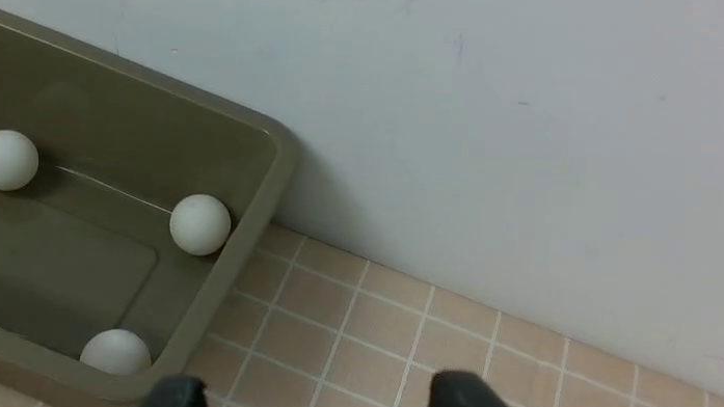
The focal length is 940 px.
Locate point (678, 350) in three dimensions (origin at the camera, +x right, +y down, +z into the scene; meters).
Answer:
(0.212, 0.099, 0.654)

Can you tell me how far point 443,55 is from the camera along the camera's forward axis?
546mm

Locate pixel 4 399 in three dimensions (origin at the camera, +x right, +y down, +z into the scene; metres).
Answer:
(-0.203, 0.112, 0.525)

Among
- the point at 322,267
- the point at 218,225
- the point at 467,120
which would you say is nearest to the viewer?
the point at 467,120

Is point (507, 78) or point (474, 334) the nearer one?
point (507, 78)

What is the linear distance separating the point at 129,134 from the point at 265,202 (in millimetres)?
128

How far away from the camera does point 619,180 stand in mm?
571

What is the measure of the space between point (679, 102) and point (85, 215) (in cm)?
37.9

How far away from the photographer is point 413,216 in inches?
25.04

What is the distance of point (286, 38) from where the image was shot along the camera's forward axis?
22.34 inches

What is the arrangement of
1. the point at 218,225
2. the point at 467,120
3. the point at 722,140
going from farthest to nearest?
the point at 218,225, the point at 467,120, the point at 722,140

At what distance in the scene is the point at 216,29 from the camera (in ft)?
1.891

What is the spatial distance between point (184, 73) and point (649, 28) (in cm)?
28.5

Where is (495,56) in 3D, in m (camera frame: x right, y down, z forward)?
(0.075, -0.083, 0.536)

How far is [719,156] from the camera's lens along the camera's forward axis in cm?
54.1

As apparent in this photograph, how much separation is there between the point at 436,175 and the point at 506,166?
46mm

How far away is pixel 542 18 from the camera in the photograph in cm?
51.3

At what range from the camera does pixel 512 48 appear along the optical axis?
20.86 inches

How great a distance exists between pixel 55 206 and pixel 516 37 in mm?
324

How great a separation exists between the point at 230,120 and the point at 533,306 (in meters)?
0.246

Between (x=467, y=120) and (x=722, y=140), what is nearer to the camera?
(x=722, y=140)

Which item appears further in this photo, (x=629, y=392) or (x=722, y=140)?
(x=629, y=392)

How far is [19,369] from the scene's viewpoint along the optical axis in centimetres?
44.7
